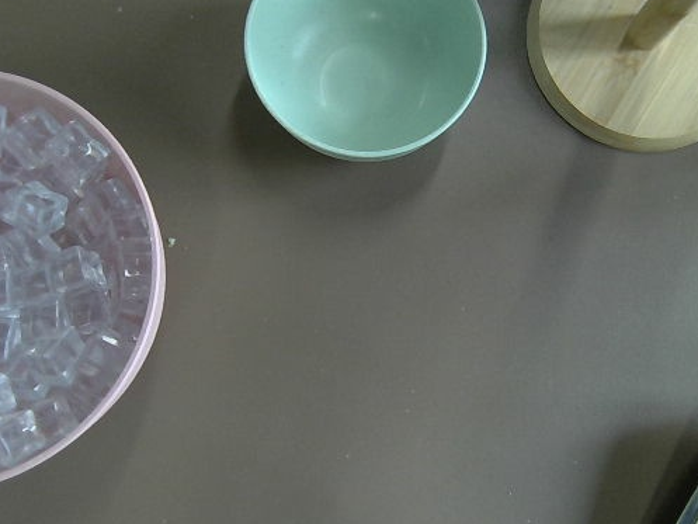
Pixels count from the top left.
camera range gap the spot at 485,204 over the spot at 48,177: 2.4in
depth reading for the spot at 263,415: 15.2in
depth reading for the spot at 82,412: 12.3in
